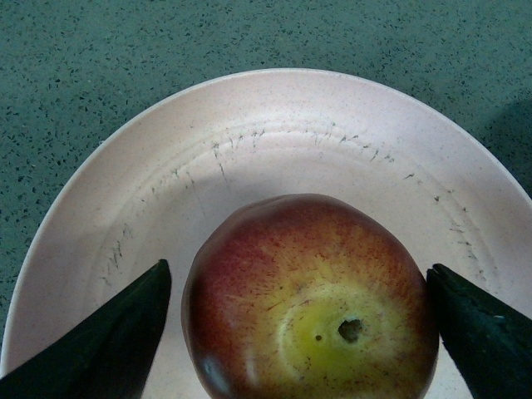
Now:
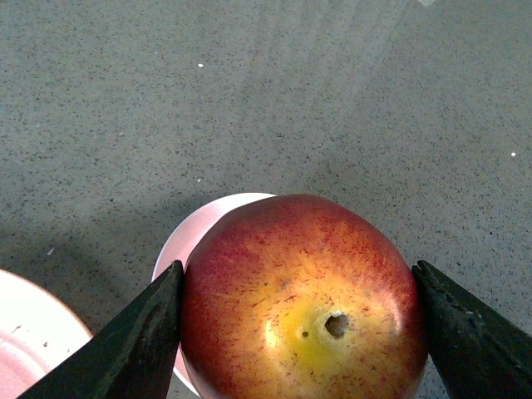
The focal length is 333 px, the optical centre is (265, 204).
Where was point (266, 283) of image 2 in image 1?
moved
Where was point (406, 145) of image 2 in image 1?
out of view
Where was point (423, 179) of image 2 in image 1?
out of view
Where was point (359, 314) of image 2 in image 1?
moved
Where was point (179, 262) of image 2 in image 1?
on the gripper
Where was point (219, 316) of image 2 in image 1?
moved
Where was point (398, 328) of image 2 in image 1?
moved
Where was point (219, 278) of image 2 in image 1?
moved
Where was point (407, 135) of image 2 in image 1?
out of view
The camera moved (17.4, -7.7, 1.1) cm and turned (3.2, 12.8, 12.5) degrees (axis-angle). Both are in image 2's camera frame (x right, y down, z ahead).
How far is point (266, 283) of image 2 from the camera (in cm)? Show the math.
In image 1: it moved, so can't triangulate
Depth by eye ≈ 8.0 cm
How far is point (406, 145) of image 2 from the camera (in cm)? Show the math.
In image 1: out of view, so can't triangulate
Depth by eye ≈ 32.2 cm
